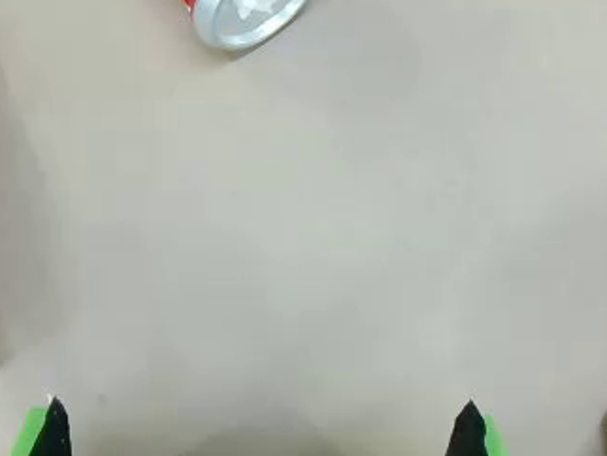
Operator: Estimate the real-world distance between the point at (353, 108) and the point at (180, 240).
A. 6 in B. 3 in C. 17 in D. 10 in
Robot: B. 3 in
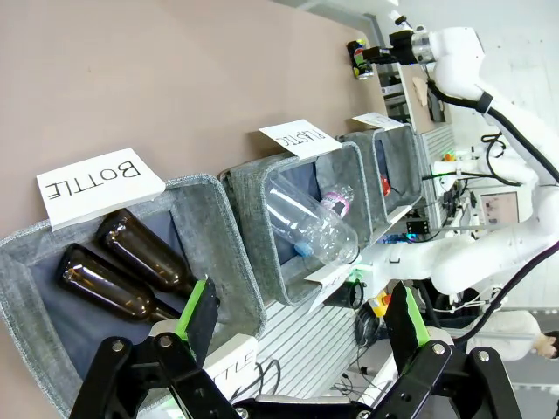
Operator: Estimate the real-world distance between the point at (169, 209) and the point at (196, 85).
A. 9 in B. 18 in
Robot: A. 9 in
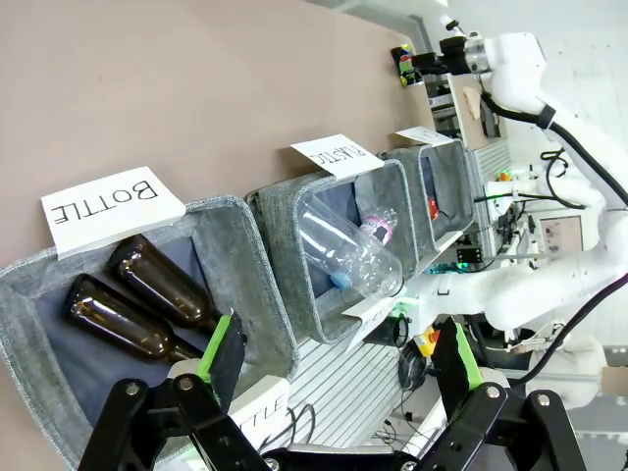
Operator: Estimate the real-world distance between the point at (241, 269) and the point at (317, 89).
A. 17 in B. 9 in
Robot: A. 17 in
